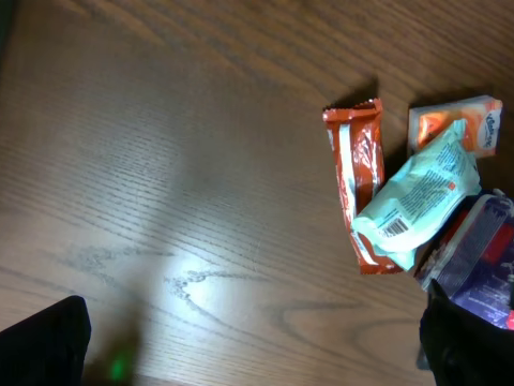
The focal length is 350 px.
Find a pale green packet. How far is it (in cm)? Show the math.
Location: (399, 220)
Endpoints: (401, 168), (450, 213)
Apparent span = √((450 − 401)² + (213 − 168)²) = 67 px
Actual span ≈ 5.5 cm
Depth = focal length × actual span ÷ apparent span = 350 × 5.5 ÷ 67 = 28.7 cm
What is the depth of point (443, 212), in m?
0.291
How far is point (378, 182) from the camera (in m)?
0.316
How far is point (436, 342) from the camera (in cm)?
8.6
